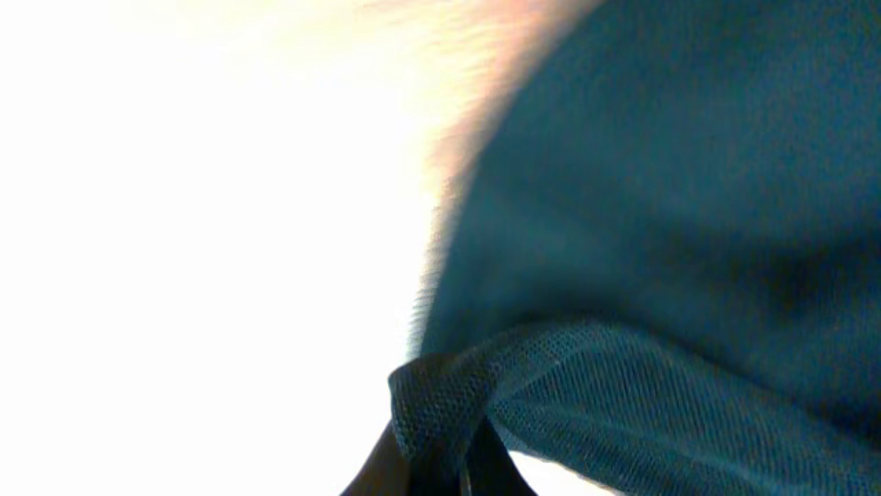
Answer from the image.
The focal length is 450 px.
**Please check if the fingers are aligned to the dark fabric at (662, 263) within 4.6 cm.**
No

